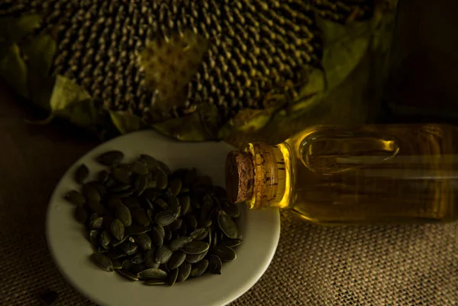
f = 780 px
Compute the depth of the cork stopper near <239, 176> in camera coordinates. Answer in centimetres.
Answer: Approximately 39.9 centimetres.
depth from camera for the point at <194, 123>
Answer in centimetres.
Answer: Looks like 46.5 centimetres.
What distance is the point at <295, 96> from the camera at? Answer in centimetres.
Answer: Its depth is about 46.5 centimetres.
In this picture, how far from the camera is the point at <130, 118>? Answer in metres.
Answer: I'd estimate 0.466 metres.
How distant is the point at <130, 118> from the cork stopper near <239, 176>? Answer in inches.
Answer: Close to 3.9 inches.
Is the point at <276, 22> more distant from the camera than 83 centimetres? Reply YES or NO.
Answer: NO
